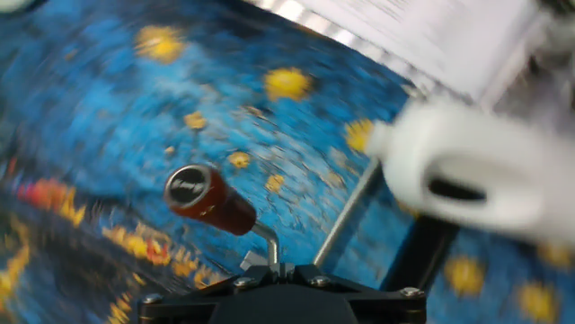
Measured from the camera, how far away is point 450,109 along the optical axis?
417 mm

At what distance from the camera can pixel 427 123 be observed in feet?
1.356

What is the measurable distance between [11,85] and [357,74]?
449mm

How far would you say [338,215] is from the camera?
510mm

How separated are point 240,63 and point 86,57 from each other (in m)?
0.200

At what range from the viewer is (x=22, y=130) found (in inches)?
20.53

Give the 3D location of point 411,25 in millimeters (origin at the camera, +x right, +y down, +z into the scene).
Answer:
(160, -174, 536)

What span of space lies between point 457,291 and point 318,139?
0.252m

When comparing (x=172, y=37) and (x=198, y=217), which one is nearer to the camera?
(x=198, y=217)

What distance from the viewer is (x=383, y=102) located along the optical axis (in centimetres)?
52.4

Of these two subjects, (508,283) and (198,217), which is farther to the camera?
(508,283)

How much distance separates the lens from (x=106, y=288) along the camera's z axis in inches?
19.76

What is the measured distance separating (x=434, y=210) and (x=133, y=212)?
1.176 feet

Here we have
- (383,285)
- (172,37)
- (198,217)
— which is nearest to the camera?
(198,217)

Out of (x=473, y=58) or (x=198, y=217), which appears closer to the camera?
(x=198, y=217)

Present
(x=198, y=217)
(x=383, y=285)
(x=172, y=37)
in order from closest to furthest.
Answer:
(x=198, y=217), (x=383, y=285), (x=172, y=37)

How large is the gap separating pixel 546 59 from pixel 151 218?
0.546m

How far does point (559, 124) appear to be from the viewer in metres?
0.519

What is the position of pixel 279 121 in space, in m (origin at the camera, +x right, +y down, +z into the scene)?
(-0.014, -0.048, 0.522)

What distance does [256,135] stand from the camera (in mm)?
520

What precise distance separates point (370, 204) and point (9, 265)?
456 mm

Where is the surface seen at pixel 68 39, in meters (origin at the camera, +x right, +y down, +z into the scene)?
(-0.290, -0.155, 0.534)

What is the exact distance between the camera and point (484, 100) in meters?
0.525
